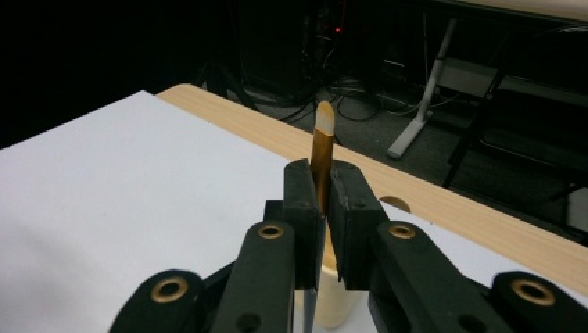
Depth comparison of the spot at pixel (x=297, y=64) and the spot at pixel (x=451, y=25): the farther is the spot at pixel (x=297, y=64).
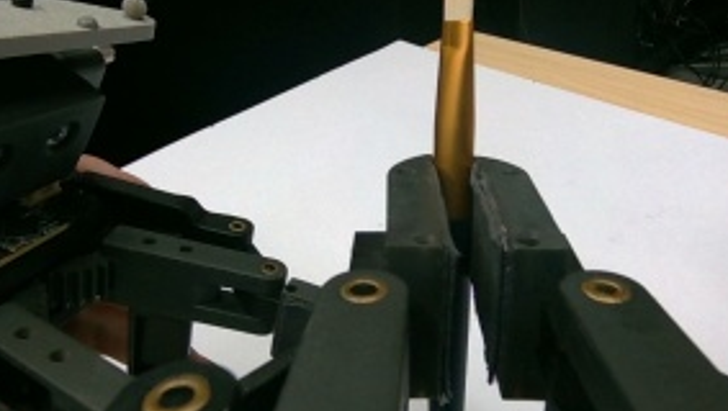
Depth comparison of the spot at pixel (x=289, y=37) and the spot at pixel (x=361, y=93): the farther is the spot at pixel (x=289, y=37).
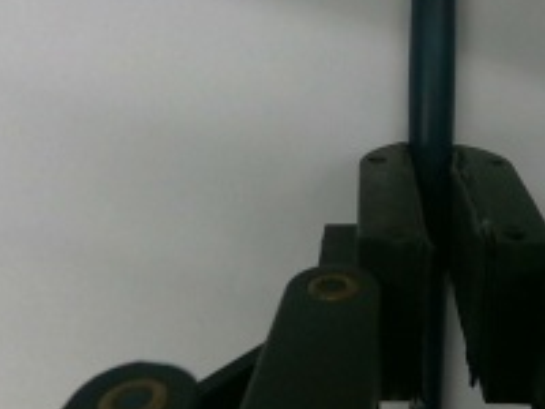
Depth comparison of the thin dark brush at (x=431, y=47) and the spot at pixel (x=532, y=279): the farther is the thin dark brush at (x=431, y=47).
